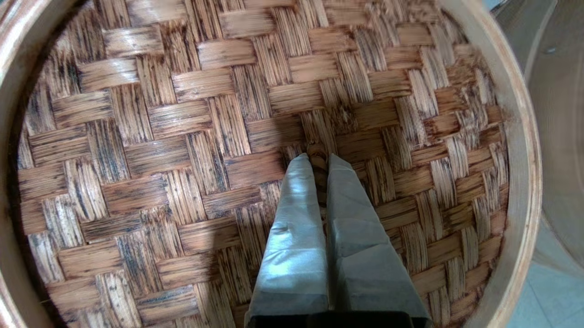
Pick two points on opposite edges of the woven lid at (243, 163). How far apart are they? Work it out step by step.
Real size ≈ 25.5 cm
Edge pixels: (18, 163), (506, 163)
Size in pixels = 506 - 18 = 488 px
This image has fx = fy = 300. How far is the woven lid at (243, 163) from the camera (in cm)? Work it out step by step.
Distance = focal length · real size / size in pixels = 300 · 25.5 / 488 = 15.7 cm
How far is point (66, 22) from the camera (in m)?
0.134
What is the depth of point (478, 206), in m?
0.172
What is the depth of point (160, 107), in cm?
14.3
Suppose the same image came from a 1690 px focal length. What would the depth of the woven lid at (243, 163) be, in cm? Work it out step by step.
Distance = focal length · real size / size in pixels = 1690 · 25.5 / 488 = 88.3 cm
